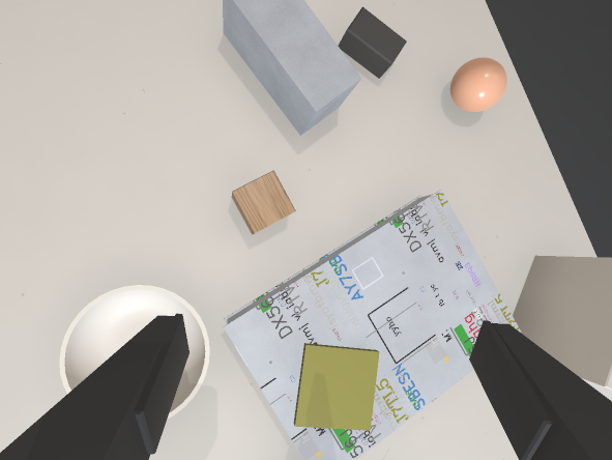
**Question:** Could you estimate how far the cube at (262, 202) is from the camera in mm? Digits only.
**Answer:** 252

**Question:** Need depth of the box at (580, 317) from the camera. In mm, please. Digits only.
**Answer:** 270

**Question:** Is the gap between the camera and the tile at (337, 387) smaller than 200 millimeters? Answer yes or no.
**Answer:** no

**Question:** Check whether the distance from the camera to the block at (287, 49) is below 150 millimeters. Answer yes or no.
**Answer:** no

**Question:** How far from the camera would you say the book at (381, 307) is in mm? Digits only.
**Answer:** 270

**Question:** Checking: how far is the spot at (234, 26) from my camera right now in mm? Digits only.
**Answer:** 258

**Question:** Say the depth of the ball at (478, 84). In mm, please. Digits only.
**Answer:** 288

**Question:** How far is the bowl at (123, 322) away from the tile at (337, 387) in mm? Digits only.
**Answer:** 159

